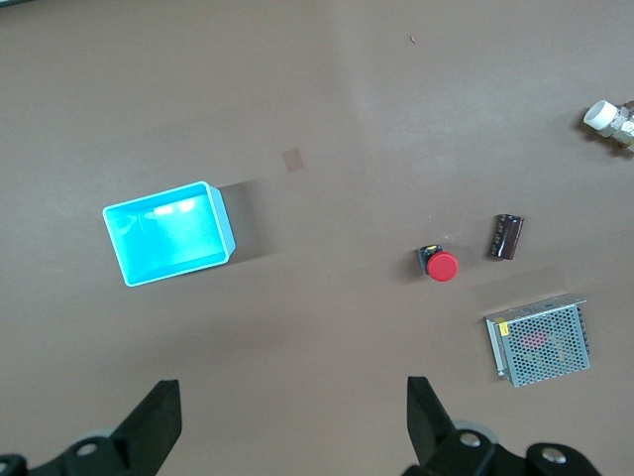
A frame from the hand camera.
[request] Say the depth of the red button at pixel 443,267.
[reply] 48.8 cm
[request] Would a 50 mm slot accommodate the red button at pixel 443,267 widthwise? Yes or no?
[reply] yes
